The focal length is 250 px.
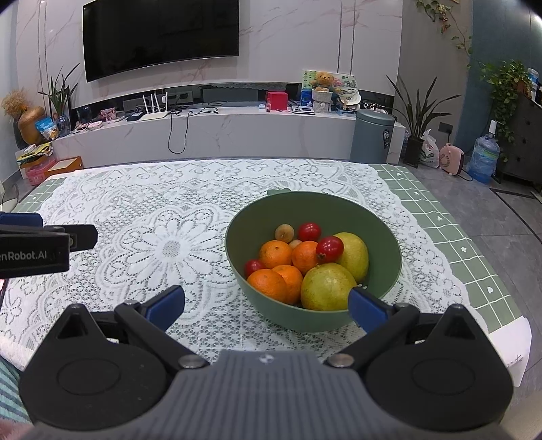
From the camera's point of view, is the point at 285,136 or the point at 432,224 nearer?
the point at 432,224

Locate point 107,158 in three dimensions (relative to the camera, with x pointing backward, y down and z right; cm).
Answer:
(-162.9, -54.0, -122.9)

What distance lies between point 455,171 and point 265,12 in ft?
6.247

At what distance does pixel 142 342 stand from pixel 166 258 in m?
0.311

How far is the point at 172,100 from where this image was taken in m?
1.619

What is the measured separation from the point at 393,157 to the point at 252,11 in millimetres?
1479

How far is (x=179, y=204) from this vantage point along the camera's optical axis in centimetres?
47.1

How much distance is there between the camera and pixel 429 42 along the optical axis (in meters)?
1.298

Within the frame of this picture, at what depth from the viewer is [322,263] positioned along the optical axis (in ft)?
0.921

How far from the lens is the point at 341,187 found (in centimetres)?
53.5

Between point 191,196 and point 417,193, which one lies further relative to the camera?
point 417,193

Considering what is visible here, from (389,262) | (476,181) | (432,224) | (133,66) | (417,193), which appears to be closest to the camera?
(389,262)

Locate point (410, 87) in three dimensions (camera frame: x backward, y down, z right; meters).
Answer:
(-1.555, -1.119, 1.138)

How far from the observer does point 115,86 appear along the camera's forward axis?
1516 millimetres

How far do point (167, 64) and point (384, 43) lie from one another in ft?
5.296

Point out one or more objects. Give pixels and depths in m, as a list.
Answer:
- green bowl (313, 263): 0.289 m

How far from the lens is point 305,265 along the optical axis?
0.293 m

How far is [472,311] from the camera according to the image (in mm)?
270
